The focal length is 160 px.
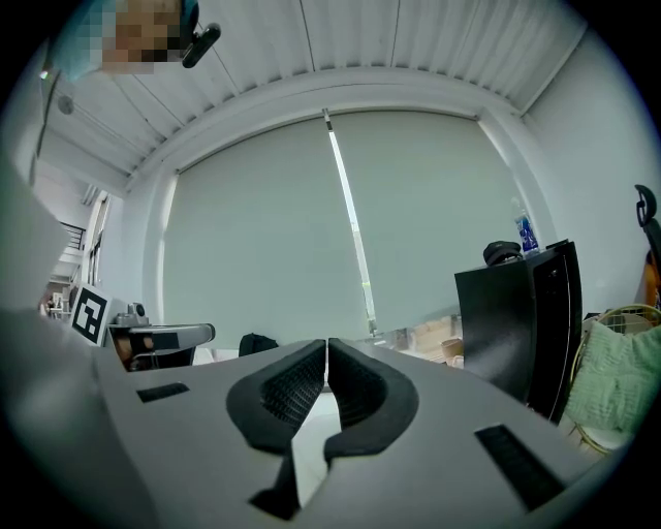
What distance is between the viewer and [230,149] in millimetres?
1137

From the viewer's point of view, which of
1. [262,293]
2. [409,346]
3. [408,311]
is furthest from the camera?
[409,346]

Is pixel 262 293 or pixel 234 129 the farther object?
pixel 234 129

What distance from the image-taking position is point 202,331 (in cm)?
15.0

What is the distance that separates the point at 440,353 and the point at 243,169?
208.2cm

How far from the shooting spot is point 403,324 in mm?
796

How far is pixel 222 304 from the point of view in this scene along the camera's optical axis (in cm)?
90.4

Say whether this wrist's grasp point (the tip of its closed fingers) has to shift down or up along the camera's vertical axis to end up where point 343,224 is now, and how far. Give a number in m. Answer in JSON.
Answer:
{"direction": "up", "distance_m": 0.264}

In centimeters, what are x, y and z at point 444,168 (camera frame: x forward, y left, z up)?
(92.5, -87.0, 69.3)

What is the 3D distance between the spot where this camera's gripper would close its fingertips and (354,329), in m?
0.800

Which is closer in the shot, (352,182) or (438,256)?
(438,256)

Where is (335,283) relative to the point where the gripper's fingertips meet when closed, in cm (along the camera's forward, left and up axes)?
(76.2, -3.2, -8.4)

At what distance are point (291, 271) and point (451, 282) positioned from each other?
0.981 m

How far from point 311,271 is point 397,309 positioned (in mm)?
539

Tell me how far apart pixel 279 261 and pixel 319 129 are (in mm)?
1133

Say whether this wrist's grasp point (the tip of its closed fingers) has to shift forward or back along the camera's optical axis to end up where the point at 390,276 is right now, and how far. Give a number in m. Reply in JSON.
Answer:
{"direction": "forward", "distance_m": 0.740}

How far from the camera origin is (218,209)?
1.029 m

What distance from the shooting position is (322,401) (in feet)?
2.452

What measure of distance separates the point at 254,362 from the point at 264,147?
1.525 meters

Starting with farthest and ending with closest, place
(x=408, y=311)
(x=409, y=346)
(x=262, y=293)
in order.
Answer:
(x=409, y=346)
(x=262, y=293)
(x=408, y=311)

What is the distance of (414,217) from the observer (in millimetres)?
888

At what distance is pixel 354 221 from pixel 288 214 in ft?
1.394

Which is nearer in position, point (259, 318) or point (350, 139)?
point (259, 318)

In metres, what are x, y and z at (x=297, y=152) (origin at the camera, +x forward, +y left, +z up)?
(1.042, 0.253, 0.827)

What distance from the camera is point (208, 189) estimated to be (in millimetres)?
1081

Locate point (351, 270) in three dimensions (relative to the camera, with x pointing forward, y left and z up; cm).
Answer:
(87.2, -11.9, -6.1)

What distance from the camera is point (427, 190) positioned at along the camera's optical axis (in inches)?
35.75
